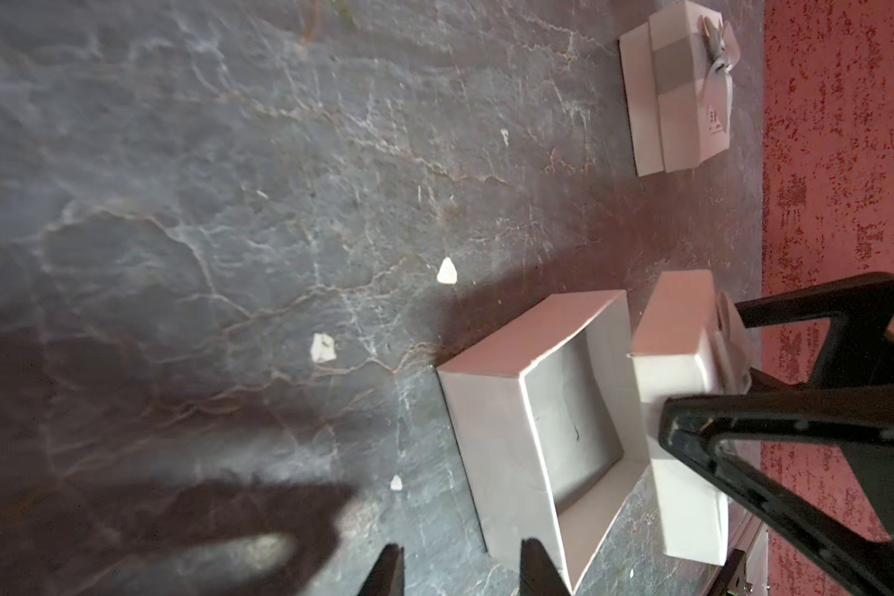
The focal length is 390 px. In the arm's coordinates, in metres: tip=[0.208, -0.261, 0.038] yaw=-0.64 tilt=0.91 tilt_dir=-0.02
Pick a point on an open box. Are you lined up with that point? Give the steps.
Open box: pixel (483, 445)
Going straight down, the gripper lands at: (392, 523)
Offset right in the picture: about 0.024 m
Offset up in the picture: about 0.019 m
Picture right, in the arm's axes = (cos(yaw), sin(yaw)) = (cos(-0.64), sin(-0.64)) = (0.802, -0.597)
Picture up, in the arm's axes = (-sin(yaw), cos(yaw)) = (0.597, 0.802)
Move = offset right * picture right + offset up * picture up = 0.024 * (0.802, -0.597) + 0.019 * (0.597, 0.802) = (0.031, 0.001) m
Goal = tip + move = (0.208, -0.261) + (0.031, 0.001) = (0.239, -0.260) m
Length of the move = sqrt(0.031^2 + 0.001^2) = 0.031 m
Lined up (within 0.02 m)? 0.031 >= 0.02, so no
